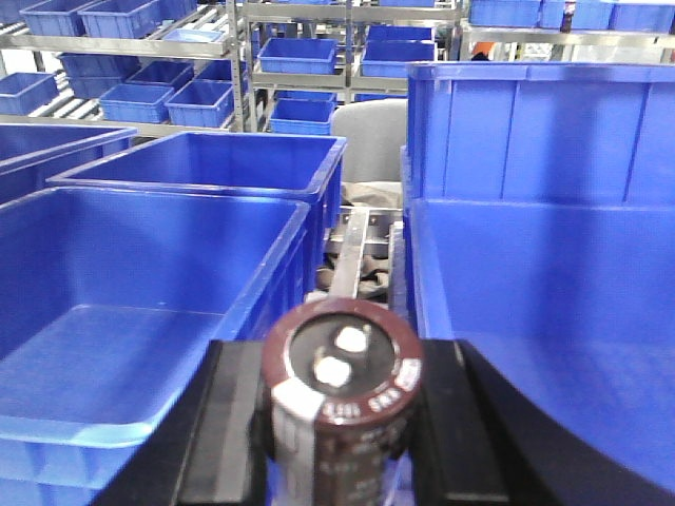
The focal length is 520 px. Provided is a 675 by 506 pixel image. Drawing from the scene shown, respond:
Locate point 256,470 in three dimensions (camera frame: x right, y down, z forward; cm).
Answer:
(-1.3, 3.7, 8.2)

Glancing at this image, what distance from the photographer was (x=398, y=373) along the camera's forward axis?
3.56 inches

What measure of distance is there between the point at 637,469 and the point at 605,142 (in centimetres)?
32.9

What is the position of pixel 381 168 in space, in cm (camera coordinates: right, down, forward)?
(11.2, -18.3, 142.8)

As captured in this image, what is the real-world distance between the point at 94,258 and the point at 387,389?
0.619 m

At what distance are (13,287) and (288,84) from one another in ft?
6.670

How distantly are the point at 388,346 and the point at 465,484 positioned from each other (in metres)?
0.027

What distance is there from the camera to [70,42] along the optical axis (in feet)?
7.625

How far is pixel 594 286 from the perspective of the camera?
1.837ft

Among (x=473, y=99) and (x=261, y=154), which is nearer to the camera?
(x=473, y=99)

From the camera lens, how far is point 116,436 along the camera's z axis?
224mm

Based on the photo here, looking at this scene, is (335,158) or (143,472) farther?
(335,158)

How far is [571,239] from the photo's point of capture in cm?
54.7

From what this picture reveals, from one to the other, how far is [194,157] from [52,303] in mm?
453

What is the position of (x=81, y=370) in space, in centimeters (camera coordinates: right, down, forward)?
(-26.1, 13.7, 53.4)

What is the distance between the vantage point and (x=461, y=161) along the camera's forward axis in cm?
58.3

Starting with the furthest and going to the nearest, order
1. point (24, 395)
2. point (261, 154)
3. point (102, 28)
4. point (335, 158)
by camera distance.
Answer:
1. point (102, 28)
2. point (261, 154)
3. point (335, 158)
4. point (24, 395)

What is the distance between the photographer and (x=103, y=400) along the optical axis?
1.623 ft

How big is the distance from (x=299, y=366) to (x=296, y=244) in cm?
42.9

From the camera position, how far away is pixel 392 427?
0.282ft

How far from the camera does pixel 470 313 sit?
0.590 m

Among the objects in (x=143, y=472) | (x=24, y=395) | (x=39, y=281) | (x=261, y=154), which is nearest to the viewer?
(x=143, y=472)

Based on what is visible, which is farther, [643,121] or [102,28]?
[102,28]
